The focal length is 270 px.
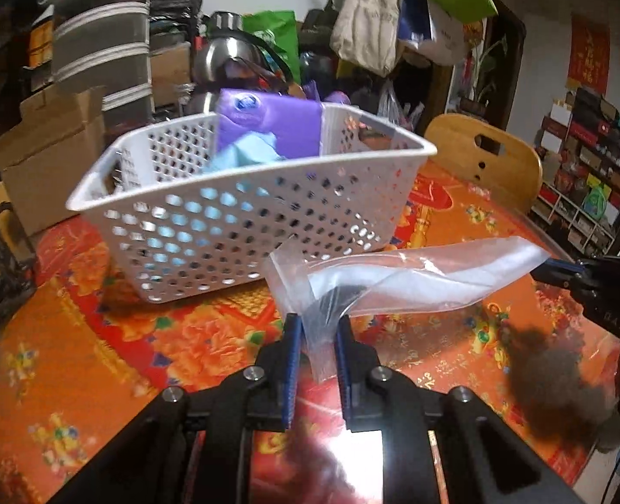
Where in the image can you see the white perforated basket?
(254, 222)

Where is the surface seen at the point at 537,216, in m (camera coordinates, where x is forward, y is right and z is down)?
(2.058, 2.407, -0.389)

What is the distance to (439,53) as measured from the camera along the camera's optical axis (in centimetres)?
64.0

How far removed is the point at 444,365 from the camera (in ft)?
0.63

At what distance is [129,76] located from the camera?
13.64 inches

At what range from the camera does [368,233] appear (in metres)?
0.25

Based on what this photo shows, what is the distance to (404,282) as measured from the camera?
0.461ft

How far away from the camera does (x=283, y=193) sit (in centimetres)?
17.2

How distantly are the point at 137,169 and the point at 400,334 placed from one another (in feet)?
1.16

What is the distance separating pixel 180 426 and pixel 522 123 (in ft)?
12.23

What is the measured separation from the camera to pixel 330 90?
105.1 centimetres

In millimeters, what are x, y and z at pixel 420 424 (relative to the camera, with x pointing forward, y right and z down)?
(52, 27, 43)

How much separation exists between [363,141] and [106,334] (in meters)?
0.35

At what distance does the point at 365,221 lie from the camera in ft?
0.77

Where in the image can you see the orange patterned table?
(107, 348)

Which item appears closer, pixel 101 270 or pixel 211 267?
pixel 211 267

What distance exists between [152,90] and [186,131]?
68.1cm

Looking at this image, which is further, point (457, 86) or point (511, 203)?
point (457, 86)

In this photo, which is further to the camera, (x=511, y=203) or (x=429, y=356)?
(x=511, y=203)

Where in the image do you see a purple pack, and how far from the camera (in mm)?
[271, 122], 261 mm
